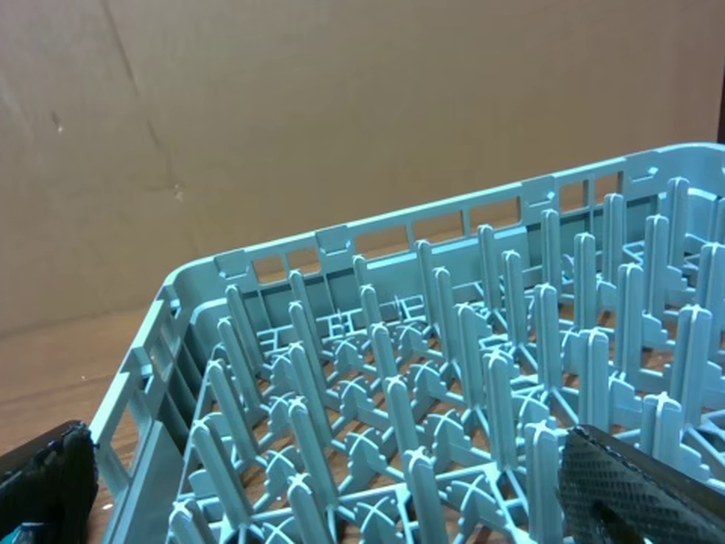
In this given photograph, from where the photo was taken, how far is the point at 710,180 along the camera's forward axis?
0.432 meters

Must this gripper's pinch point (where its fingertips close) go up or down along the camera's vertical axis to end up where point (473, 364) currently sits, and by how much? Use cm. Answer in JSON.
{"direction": "down", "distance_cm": 2.4}

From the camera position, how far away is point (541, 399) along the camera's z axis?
33.8 cm

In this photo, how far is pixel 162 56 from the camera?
1.661ft

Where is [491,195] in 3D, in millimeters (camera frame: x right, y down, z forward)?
(112, -67, 438)

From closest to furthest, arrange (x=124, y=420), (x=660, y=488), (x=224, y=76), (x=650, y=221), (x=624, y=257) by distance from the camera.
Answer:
(x=660, y=488) → (x=650, y=221) → (x=124, y=420) → (x=624, y=257) → (x=224, y=76)

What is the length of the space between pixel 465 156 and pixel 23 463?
0.572 m

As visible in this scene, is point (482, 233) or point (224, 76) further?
point (224, 76)

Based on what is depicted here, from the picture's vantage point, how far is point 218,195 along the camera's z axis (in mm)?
577

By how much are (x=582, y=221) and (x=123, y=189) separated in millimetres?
496

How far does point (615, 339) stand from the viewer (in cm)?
38.0

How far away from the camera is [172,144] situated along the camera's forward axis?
0.546 metres

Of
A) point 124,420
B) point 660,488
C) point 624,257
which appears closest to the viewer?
point 660,488

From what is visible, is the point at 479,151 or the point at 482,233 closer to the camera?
the point at 482,233

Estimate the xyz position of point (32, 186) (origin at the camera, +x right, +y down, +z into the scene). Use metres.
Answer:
(-0.389, -0.101, 0.547)

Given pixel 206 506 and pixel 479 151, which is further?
pixel 479 151

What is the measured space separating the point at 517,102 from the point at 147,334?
46.7 centimetres

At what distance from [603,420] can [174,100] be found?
0.501 m

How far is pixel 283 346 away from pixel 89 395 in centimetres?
19.7

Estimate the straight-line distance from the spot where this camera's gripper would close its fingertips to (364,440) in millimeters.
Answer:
228

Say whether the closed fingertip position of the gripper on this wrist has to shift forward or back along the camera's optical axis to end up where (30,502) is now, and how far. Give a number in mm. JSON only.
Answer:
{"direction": "back", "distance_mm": 23}

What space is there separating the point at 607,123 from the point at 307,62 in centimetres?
35.5

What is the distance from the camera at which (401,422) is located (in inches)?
10.15

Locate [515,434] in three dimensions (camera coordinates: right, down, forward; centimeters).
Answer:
(8.5, 9.0, 27.9)

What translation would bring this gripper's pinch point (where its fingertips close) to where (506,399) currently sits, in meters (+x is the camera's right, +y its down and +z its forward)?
(0.082, 0.032, 0.166)

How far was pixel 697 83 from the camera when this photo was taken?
58.1 cm

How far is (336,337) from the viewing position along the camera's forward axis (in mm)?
449
